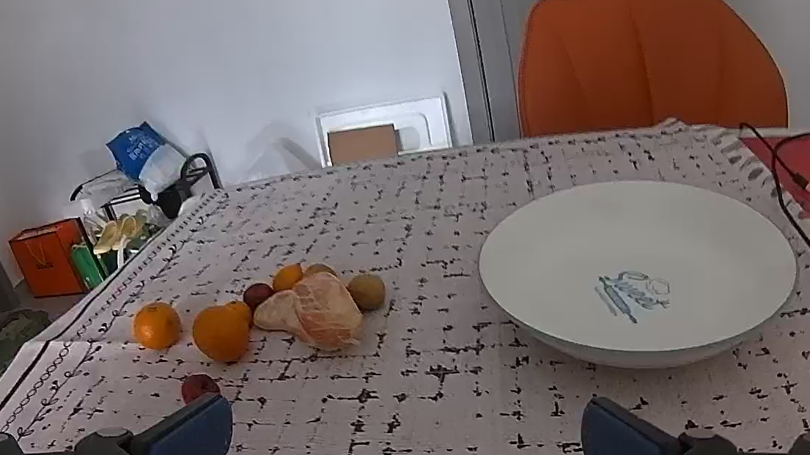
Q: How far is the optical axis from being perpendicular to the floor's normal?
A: About 26°.
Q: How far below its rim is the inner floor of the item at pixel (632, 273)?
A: About 3.4 centimetres.
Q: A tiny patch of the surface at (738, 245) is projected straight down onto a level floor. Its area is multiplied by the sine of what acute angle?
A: About 50°.
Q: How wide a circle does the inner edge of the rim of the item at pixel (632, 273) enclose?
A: About 19.5 centimetres.
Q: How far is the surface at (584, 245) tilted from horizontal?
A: About 22°.
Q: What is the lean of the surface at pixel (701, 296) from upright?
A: About 85°.
